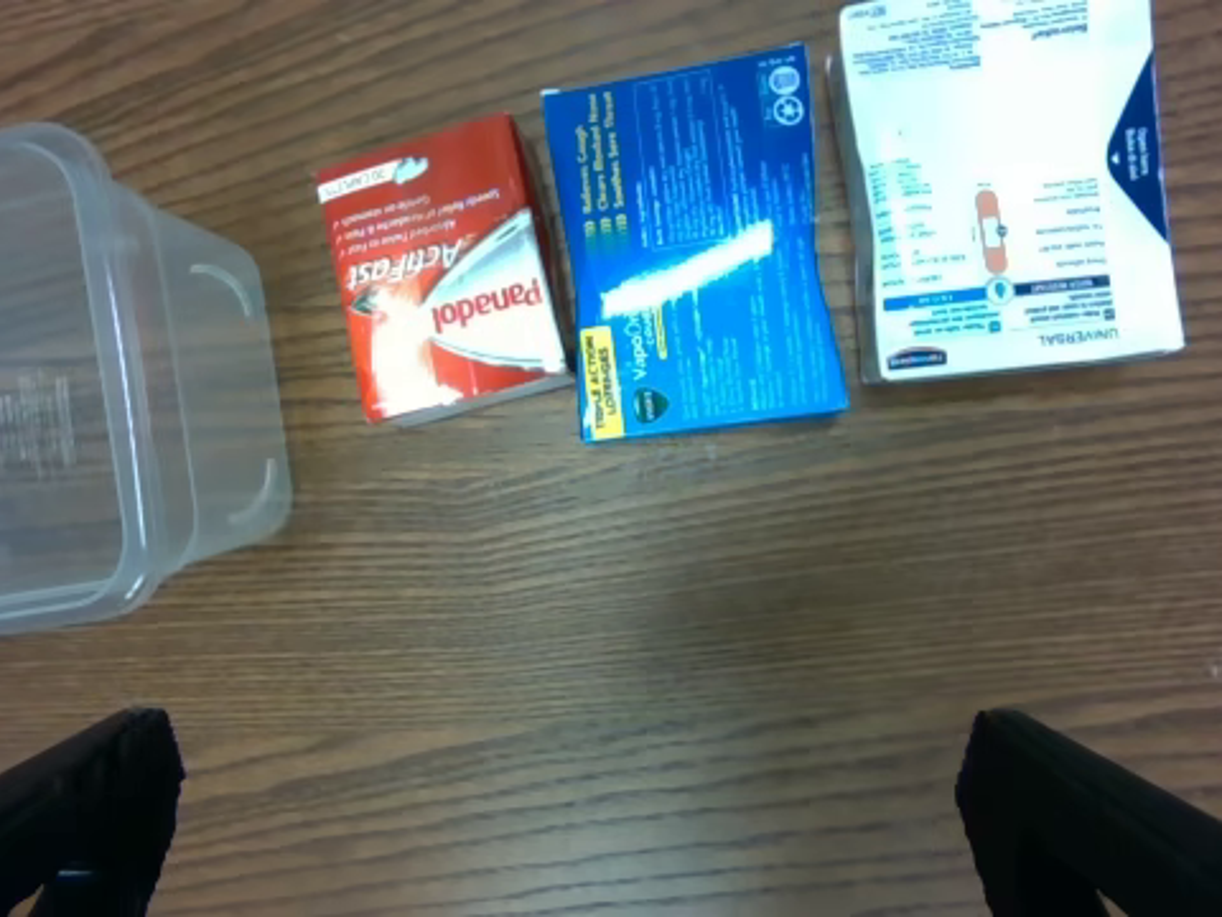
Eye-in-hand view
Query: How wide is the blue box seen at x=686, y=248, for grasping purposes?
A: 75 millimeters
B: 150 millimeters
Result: A
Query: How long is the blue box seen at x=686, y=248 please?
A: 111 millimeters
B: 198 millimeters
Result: A
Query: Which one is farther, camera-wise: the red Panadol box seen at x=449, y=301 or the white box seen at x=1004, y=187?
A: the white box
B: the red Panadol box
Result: B
